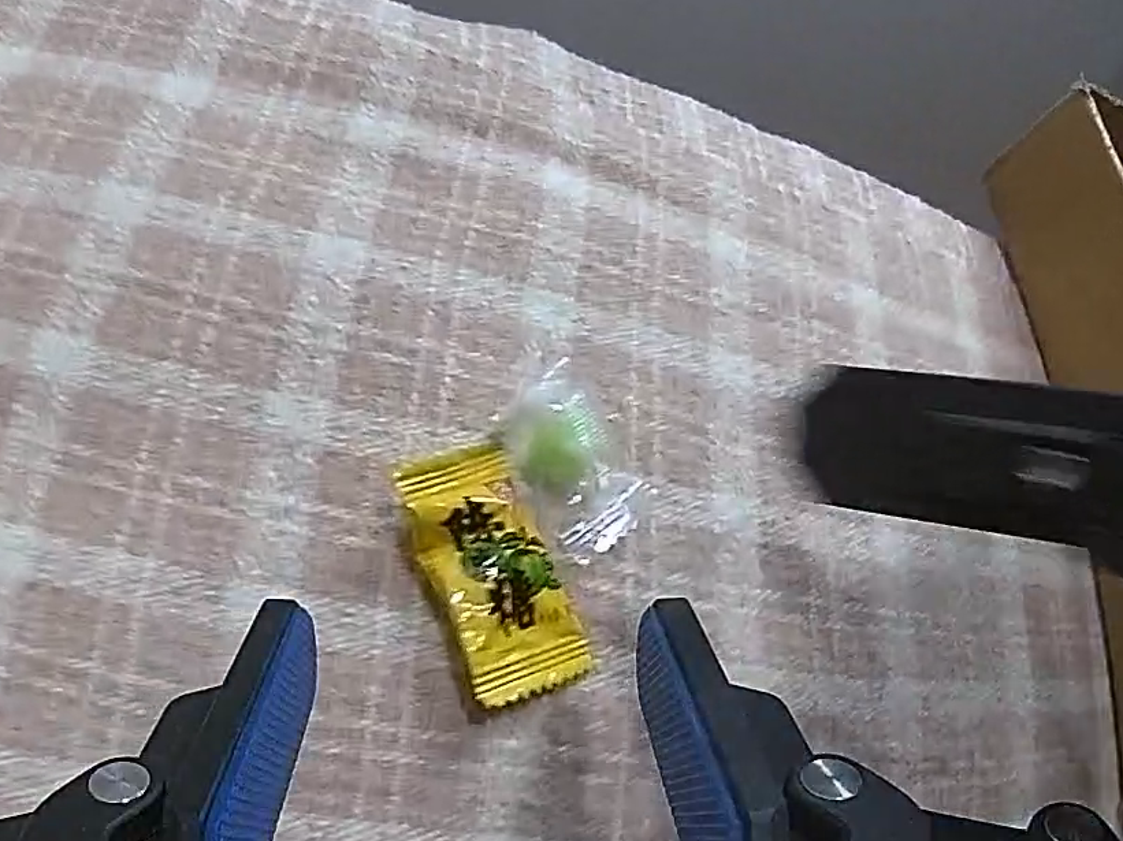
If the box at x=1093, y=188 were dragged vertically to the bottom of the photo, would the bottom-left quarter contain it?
No
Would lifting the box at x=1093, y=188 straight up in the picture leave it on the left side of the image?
No
